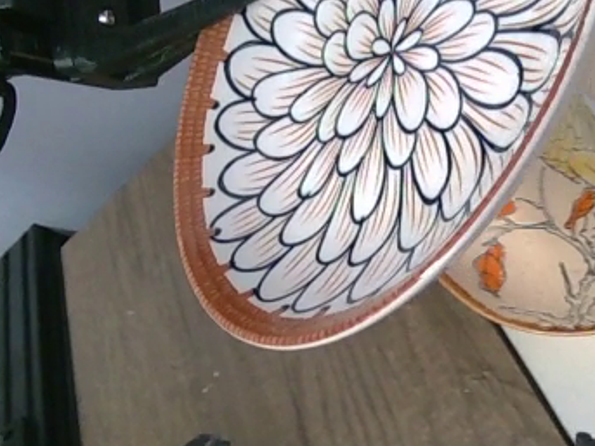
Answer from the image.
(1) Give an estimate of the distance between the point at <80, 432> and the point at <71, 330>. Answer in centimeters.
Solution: 9.3 cm.
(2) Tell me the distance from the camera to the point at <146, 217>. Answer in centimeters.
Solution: 56.7 cm.
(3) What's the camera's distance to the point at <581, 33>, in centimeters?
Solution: 12.5 cm.
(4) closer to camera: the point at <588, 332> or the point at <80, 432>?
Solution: The point at <588, 332>.
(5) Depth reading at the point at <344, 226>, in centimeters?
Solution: 22.3 cm.
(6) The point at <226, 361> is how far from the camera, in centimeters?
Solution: 43.6 cm.
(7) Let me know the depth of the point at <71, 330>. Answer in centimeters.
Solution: 57.5 cm.
